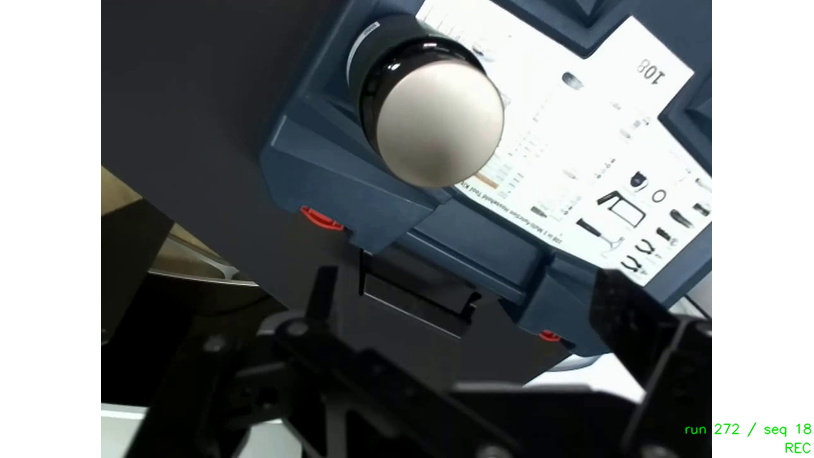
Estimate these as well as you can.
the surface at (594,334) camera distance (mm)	439
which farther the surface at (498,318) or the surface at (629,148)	surface at (498,318)
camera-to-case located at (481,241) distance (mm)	381
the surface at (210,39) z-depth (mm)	333
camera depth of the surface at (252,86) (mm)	353
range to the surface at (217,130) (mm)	370
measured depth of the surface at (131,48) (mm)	331
